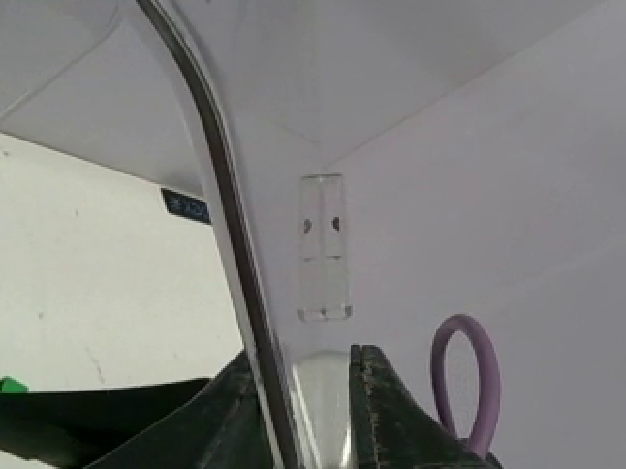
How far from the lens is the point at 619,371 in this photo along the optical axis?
29.31 inches

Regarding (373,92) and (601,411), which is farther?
(373,92)

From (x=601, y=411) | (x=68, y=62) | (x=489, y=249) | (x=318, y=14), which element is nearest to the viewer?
(x=68, y=62)

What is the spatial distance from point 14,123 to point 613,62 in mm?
597

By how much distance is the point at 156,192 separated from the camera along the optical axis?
2.786 ft

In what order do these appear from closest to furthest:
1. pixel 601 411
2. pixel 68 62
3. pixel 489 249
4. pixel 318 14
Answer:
pixel 68 62, pixel 318 14, pixel 601 411, pixel 489 249

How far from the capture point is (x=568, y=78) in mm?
821

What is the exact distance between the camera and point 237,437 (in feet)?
0.343

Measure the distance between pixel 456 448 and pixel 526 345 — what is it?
74.3cm

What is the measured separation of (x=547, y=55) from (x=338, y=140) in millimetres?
255

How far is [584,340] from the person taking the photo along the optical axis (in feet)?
2.520

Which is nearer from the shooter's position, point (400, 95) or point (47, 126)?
point (47, 126)

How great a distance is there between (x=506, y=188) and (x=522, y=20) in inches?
7.03

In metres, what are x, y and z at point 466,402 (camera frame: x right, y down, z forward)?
(0.169, 0.185, 0.823)

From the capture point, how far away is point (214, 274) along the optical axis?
870mm

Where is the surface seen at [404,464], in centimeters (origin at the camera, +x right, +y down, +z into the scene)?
(1.0, 2.6, 8.5)

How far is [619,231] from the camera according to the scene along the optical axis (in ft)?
2.521

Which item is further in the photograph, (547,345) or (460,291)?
(460,291)

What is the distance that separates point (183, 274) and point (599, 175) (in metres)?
0.451

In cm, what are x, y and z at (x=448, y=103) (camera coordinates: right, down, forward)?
(15.9, -15.2, 89.2)

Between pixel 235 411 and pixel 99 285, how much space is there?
616 mm

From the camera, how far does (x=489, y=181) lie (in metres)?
0.851

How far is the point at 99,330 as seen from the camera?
66.8cm
